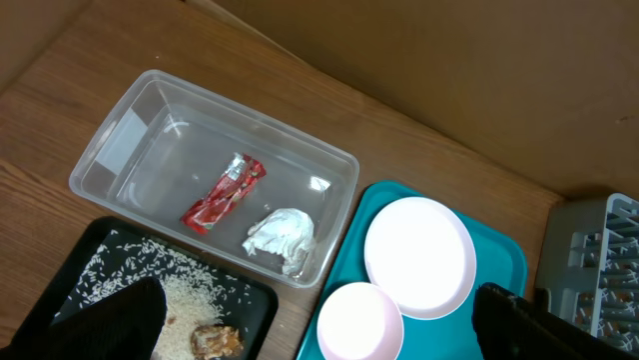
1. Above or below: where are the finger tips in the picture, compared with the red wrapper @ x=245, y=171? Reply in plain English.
The finger tips appear below the red wrapper @ x=245, y=171 in the picture.
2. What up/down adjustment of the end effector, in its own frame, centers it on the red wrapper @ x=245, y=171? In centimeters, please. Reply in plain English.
In the gripper's own frame, the vertical correction needed to align with the red wrapper @ x=245, y=171 is 12.7 cm down.
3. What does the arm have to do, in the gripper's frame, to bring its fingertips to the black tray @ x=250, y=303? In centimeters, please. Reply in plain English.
Looks like 10.1 cm to the left, 28.8 cm down and 26.7 cm forward.
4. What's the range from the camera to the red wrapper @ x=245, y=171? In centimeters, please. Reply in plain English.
About 48.2 cm.
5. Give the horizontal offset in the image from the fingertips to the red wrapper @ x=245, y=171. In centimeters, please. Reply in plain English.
For the red wrapper @ x=245, y=171: 11.3 cm to the left.
